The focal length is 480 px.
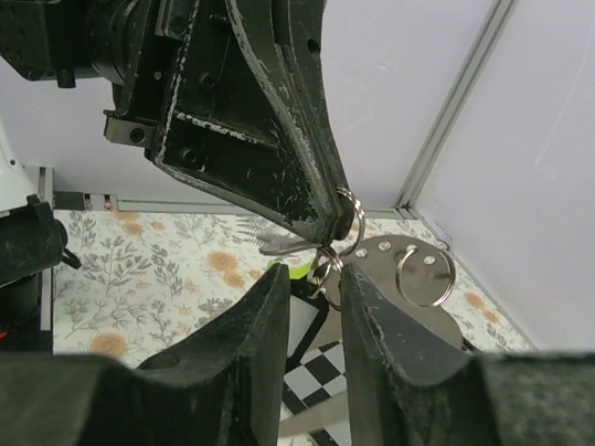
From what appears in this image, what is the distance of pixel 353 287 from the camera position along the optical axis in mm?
123

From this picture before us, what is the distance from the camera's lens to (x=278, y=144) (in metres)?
0.164

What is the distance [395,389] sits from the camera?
63 mm

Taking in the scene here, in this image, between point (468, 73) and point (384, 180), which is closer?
point (468, 73)

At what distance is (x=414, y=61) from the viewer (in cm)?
87.9

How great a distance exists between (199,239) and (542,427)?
732 millimetres

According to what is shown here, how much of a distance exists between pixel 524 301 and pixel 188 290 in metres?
0.577

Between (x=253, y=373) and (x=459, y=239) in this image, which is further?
(x=459, y=239)

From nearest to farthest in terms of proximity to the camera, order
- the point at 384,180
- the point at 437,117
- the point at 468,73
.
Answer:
1. the point at 468,73
2. the point at 437,117
3. the point at 384,180

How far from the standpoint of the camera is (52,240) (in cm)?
47.4

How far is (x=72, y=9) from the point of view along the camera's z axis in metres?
0.264

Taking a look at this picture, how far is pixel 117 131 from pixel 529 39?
33.23 inches

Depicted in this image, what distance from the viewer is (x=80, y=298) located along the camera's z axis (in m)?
0.587

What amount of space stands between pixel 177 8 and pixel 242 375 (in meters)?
0.146

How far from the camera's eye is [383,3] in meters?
0.787

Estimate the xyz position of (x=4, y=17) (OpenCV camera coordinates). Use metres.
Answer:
(-0.170, -0.120, 0.279)

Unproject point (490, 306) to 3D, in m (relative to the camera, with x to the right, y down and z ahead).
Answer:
(0.343, 0.148, 0.836)

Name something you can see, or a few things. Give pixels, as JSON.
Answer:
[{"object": "silvery key", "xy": [284, 243]}, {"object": "flat metal plate", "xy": [424, 276]}, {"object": "keyring", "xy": [349, 211]}]
